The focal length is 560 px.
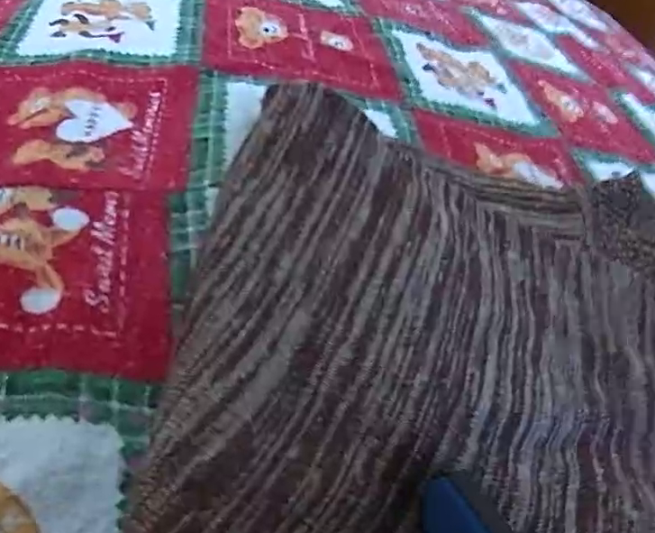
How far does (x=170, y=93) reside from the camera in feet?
0.673

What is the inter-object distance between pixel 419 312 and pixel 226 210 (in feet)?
0.198

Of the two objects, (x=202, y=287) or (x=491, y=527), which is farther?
(x=202, y=287)

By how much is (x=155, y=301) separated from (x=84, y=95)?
0.109 meters

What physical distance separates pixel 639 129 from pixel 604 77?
8.4cm

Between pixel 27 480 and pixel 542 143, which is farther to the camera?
pixel 542 143

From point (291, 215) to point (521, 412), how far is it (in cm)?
8.0

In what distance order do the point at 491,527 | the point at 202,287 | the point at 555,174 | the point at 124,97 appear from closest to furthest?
the point at 491,527 → the point at 202,287 → the point at 124,97 → the point at 555,174

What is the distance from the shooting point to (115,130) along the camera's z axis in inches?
7.16

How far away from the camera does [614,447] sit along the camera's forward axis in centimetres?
13.6

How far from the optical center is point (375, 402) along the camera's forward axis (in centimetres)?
11.8

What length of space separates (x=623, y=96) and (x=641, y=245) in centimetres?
23.0

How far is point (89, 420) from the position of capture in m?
0.107

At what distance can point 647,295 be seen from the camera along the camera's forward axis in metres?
0.193

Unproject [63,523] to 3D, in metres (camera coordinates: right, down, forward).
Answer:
(-0.050, 0.050, 0.090)

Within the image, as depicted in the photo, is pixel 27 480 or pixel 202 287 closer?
pixel 27 480

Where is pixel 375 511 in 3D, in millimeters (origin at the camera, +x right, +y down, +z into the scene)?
(11, 48, 103)

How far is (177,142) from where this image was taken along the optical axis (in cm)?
18.5

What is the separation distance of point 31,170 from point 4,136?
26 millimetres

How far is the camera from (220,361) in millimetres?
119

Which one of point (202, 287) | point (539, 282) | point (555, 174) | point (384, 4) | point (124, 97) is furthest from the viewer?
point (384, 4)

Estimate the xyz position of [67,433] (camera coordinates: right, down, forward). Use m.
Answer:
(-0.054, 0.035, 0.103)

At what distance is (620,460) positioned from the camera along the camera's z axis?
5.22 inches
